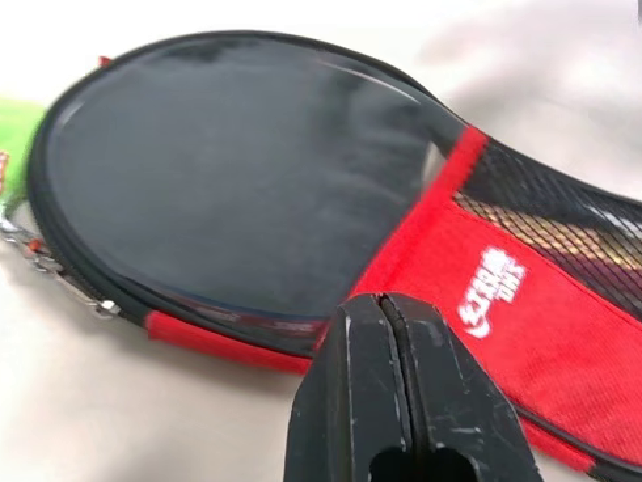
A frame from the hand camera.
Q1. I want to know how far the spot at (24, 176) is from the camera.
A. 86 mm
B. 399 mm
C. 40 mm
D. 185 mm
A1. D

Q2. What's the spatial distance between the spot at (30, 443) and the spot at (248, 311)?
A. 67 mm
B. 110 mm
A2. A

Q3. Is the spot at (262, 304) out past 70 mm from the camera?
A. Yes
B. No
A3. A

Q4. Give the depth of the spot at (45, 114) relative to the camera.
A. 136 mm
B. 301 mm
C. 203 mm
A4. C

